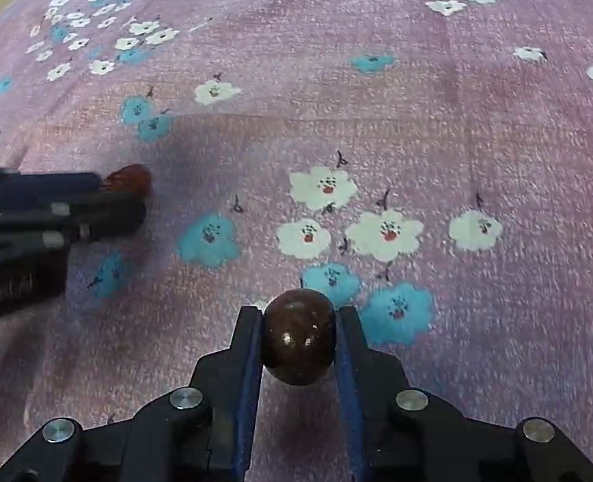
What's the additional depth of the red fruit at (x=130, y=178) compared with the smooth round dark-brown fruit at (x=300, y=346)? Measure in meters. 0.069 metres
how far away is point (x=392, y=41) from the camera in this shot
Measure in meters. 0.219 metres
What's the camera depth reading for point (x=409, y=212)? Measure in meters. 0.157 metres
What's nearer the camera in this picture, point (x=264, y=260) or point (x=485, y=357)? point (x=485, y=357)
